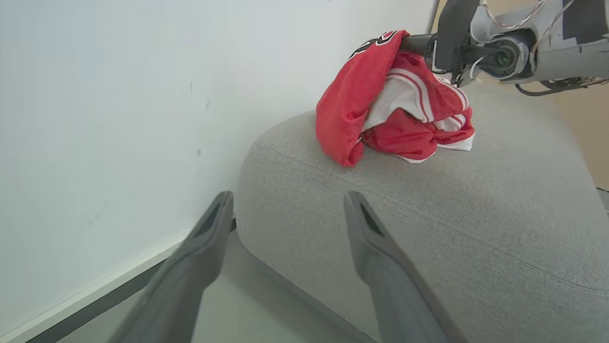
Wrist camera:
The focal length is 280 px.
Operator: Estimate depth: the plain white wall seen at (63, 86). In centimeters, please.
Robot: 31.7
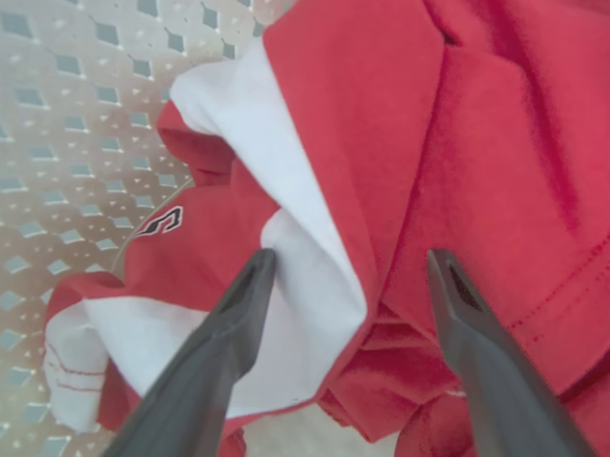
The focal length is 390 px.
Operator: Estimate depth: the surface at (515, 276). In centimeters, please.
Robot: 8.9
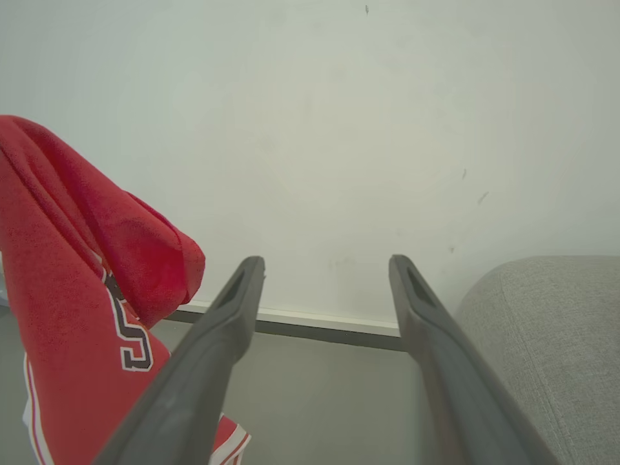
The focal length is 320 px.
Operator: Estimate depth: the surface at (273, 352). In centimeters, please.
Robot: 64.2
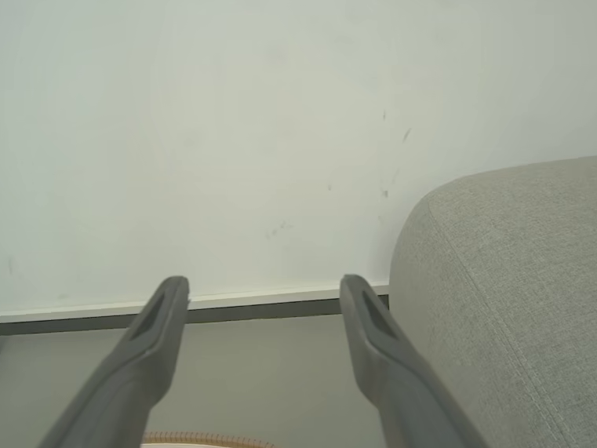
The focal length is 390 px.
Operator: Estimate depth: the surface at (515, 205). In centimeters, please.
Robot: 38.2
